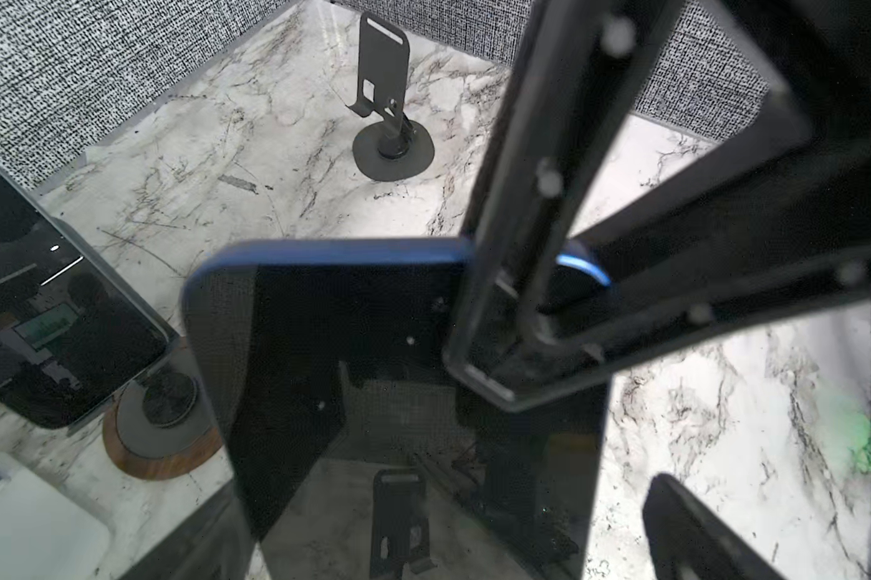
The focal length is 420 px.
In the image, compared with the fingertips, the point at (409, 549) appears lower.
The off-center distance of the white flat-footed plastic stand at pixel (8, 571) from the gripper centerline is 0.26 metres to the left.
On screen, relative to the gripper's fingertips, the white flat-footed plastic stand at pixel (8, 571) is lower.
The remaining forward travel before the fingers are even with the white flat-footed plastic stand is 0.08 metres.
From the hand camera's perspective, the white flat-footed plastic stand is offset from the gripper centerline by 0.17 metres down.
